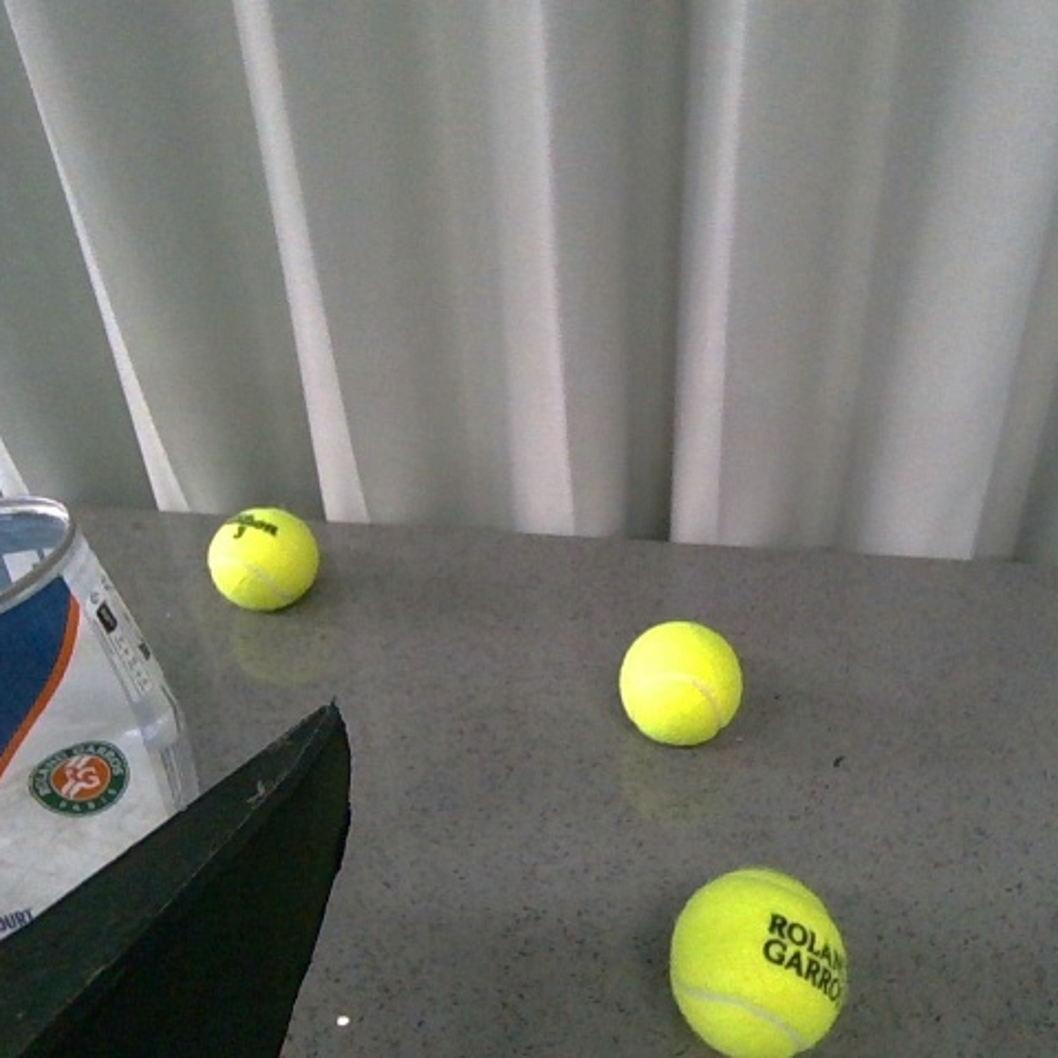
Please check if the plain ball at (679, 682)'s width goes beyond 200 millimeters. no
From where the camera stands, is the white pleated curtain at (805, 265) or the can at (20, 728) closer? the can
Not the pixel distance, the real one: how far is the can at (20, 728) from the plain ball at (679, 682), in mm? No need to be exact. 300 millimeters
